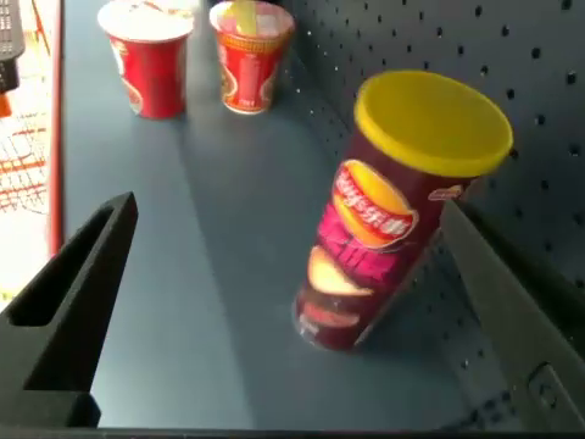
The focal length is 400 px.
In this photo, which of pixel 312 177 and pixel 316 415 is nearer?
pixel 316 415

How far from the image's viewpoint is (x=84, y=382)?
0.085 meters

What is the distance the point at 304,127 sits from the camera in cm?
51.7

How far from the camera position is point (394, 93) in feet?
0.652

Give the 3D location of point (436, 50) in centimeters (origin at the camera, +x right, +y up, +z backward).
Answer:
(10.3, 12.2, -29.5)

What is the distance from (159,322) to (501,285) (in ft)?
0.952

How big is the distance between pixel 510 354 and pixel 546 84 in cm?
18.8

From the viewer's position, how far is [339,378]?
1.072 feet

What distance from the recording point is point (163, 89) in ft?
1.489

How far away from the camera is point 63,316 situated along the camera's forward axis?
0.076m

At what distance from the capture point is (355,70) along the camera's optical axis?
401 millimetres

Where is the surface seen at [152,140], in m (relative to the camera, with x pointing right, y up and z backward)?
(-0.166, 0.094, -0.466)

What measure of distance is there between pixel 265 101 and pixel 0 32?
50.4 cm

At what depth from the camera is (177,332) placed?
0.327 meters

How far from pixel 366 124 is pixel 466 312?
192mm

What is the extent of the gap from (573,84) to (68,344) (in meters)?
0.248

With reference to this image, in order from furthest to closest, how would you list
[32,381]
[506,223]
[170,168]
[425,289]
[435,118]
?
[170,168] → [425,289] → [506,223] → [435,118] → [32,381]

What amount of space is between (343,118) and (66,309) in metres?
0.396

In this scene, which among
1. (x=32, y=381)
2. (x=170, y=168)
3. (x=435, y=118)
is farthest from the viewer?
(x=170, y=168)

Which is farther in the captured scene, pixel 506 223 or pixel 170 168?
pixel 170 168

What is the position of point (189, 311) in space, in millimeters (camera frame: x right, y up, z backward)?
(-88, -79, -339)

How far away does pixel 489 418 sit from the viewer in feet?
1.002
